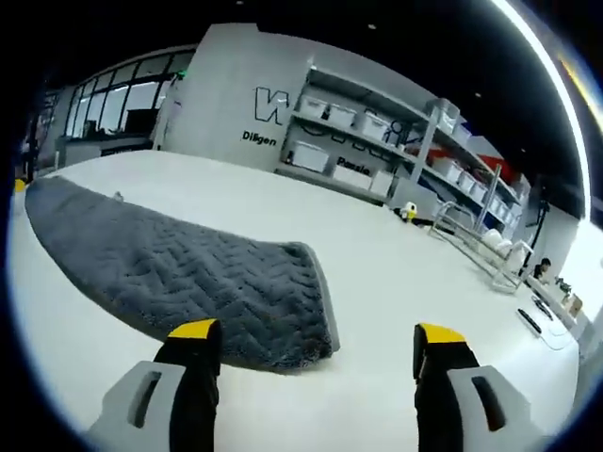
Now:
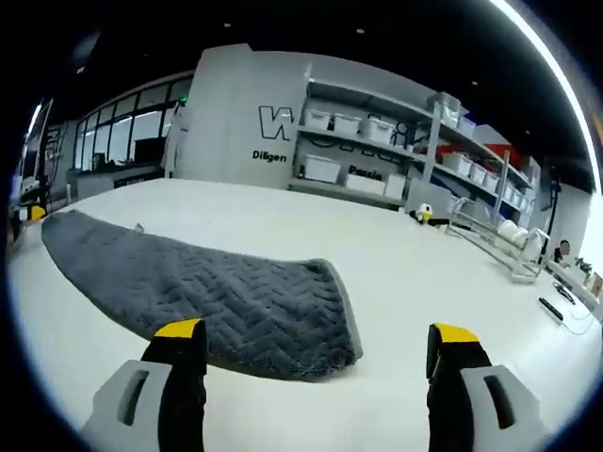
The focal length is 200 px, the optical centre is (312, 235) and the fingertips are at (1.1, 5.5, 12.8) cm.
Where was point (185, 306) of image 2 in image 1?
[153, 280]
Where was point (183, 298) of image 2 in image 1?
[152, 271]
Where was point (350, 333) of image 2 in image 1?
[326, 323]
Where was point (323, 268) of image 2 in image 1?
[302, 252]
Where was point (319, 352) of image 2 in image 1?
[293, 341]
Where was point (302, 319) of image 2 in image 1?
[276, 304]
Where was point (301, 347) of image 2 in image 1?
[273, 335]
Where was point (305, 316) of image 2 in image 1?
[280, 301]
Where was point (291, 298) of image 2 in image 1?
[266, 280]
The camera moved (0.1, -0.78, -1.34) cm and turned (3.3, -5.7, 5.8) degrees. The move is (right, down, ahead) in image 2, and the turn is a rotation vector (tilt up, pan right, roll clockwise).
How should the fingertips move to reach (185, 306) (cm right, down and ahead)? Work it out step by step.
In image 1: (153, 280)
Lens distortion: too large to triangulate
Depth ≈ 15.2 cm
Right of the camera ≈ -12.1 cm
Down from the camera ≈ 6.8 cm
From the fingertips = (right, down, depth) − fingertips = (-12.1, 6.8, 15.2) − (1.1, 5.5, 12.8) = (-13.2, 1.3, 2.4) cm
Between the fingers? no
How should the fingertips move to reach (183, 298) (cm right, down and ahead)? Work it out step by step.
In image 1: (152, 271)
Lens distortion: too large to triangulate
Depth ≈ 15.8 cm
Right of the camera ≈ -12.6 cm
Down from the camera ≈ 6.1 cm
From the fingertips = (right, down, depth) − fingertips = (-12.6, 6.1, 15.8) − (1.1, 5.5, 12.8) = (-13.7, 0.6, 3.0) cm
Between the fingers? no
